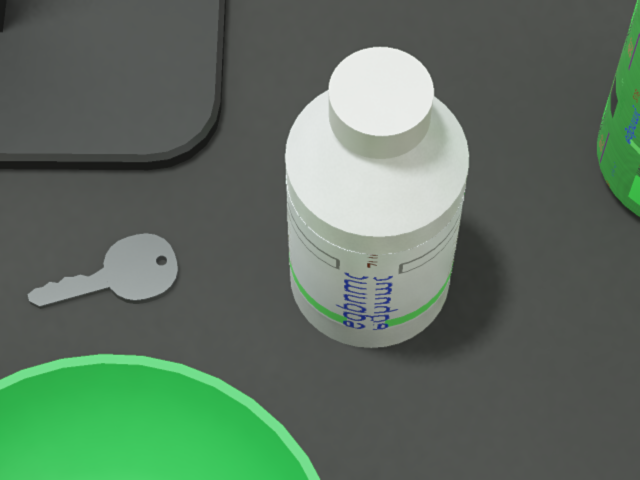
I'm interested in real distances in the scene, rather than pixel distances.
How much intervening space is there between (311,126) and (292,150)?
0.036 feet

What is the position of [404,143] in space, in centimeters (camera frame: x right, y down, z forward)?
(2.4, -2.8, 45.5)

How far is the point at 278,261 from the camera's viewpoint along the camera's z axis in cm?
56.3

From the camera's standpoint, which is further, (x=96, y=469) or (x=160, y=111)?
(x=160, y=111)

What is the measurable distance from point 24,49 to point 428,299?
0.183m

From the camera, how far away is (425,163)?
1.535ft

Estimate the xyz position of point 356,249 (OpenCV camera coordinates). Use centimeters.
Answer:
(1.1, 0.3, 48.4)

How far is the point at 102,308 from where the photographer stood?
555 millimetres

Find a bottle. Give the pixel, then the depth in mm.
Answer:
[374, 201], 469 mm

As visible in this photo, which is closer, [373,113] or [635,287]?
[373,113]

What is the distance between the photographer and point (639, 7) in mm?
501

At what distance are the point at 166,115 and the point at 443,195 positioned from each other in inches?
5.61

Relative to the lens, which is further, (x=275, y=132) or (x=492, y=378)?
(x=275, y=132)

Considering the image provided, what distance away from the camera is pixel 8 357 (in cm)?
54.6

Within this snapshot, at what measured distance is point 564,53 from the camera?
604 mm

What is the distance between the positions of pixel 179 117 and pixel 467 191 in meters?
0.108

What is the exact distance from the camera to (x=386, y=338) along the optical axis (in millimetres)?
542

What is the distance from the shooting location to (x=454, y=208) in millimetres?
486
